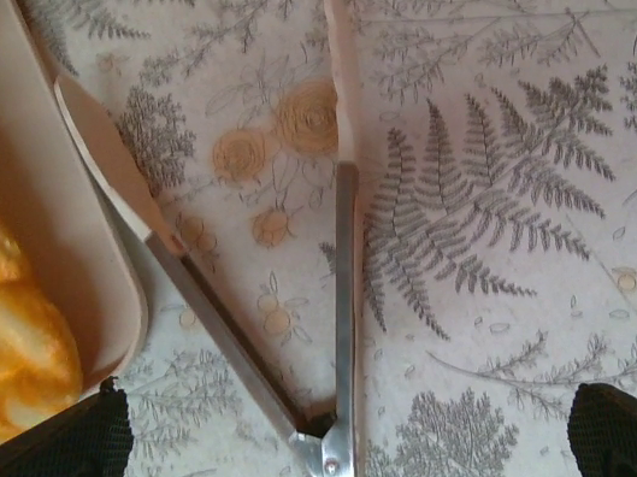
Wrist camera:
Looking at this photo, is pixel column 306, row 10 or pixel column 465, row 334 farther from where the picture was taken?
Pixel column 306, row 10.

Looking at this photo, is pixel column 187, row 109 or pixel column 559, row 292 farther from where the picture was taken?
Pixel column 187, row 109.

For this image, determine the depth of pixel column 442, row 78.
~8.8 inches.

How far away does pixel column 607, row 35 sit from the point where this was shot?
~8.5 inches.

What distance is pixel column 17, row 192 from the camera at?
~9.6 inches.

